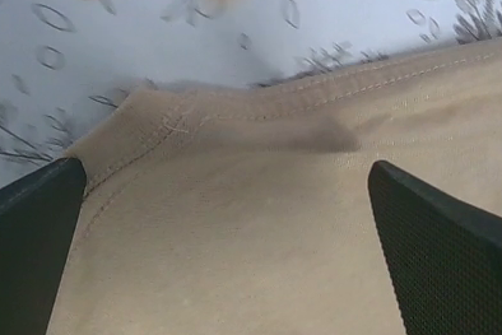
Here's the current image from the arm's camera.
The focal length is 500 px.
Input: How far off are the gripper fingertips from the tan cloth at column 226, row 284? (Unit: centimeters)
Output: I estimate 5.0 cm.
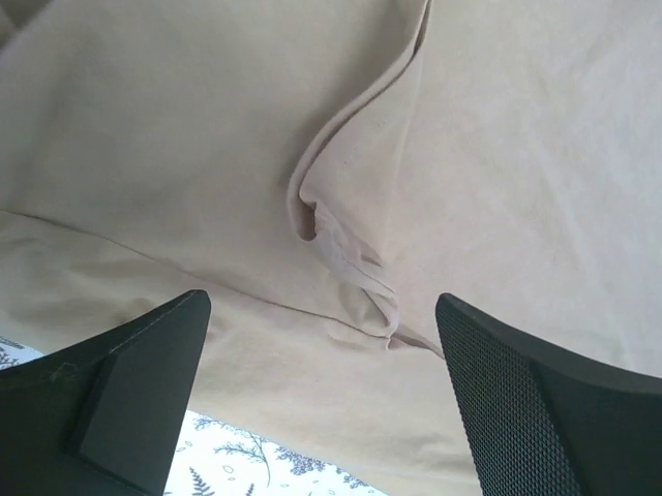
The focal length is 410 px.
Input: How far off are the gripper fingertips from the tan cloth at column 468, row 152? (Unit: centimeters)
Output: I estimate 11.1 cm.
